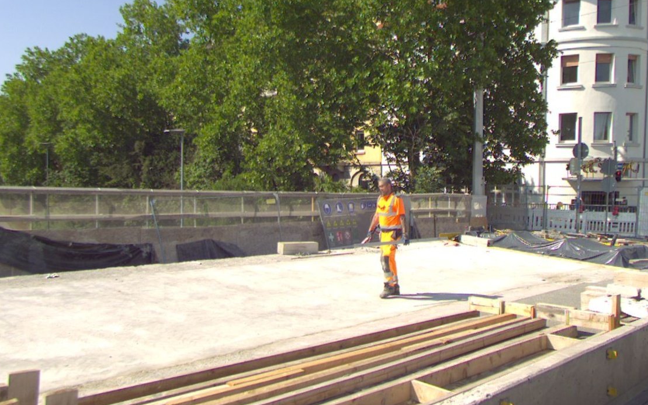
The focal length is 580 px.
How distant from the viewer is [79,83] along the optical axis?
131ft

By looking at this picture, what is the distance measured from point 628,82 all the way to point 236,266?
32483 mm

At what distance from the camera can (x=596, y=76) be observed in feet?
116

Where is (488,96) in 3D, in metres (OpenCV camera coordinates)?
(6.92, -4.32, 24.84)

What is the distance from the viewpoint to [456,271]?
39.0 feet

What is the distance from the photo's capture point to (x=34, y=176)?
6613cm

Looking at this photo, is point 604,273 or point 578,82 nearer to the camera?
point 604,273

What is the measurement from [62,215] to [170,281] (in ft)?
9.77

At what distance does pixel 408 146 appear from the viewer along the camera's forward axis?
22.3 metres

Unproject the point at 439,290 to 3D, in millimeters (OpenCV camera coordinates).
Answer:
(1926, 1409, 9801)

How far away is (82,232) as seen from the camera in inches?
432

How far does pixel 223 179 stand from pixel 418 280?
626 inches

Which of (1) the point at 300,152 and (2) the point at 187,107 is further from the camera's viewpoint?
(2) the point at 187,107

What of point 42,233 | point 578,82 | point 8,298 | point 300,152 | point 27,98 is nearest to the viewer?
point 8,298

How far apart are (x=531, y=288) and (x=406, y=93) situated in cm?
1193

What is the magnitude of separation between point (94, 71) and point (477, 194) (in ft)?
104

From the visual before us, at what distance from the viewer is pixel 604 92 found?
3538 cm

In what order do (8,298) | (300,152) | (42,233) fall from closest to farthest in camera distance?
(8,298) → (42,233) → (300,152)

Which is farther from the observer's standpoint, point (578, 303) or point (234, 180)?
point (234, 180)

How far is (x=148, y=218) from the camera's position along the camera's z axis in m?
12.1

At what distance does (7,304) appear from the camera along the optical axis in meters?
7.26

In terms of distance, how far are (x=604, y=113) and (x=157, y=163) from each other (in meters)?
28.7

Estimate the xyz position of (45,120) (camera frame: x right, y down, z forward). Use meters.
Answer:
(-26.42, -7.52, 53.93)
